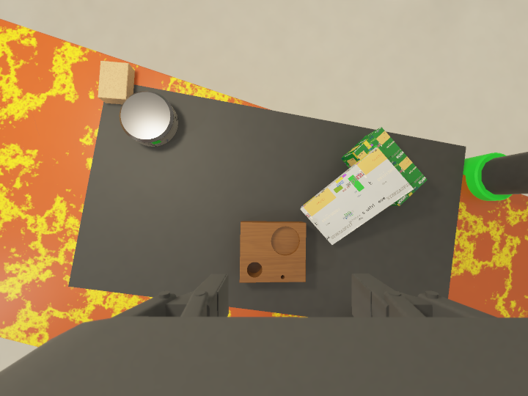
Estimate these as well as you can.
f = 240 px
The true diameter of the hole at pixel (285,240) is 1.9 inches.
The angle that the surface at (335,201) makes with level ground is 24 degrees.
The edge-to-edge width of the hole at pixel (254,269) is 1.0 inches.
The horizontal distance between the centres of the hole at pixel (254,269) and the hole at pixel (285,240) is 2.7 inches.
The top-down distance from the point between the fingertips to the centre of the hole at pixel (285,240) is 1.6 inches.
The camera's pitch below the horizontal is 85 degrees.
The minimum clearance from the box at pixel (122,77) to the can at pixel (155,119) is 0.2 inches.
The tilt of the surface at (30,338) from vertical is 90 degrees.
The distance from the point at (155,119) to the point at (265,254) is 11.1 inches.
